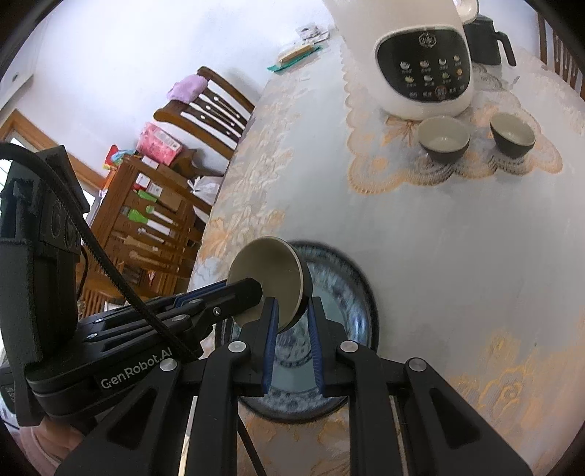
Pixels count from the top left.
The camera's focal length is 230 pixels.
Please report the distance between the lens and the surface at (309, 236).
About 24.8 centimeters
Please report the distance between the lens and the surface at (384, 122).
About 26.3 centimeters
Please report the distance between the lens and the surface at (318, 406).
About 14.1 centimeters
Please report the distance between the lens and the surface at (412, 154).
About 21.9 centimeters
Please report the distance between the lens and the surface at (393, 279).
About 18.0 centimeters
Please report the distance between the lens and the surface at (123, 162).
About 50.3 centimeters
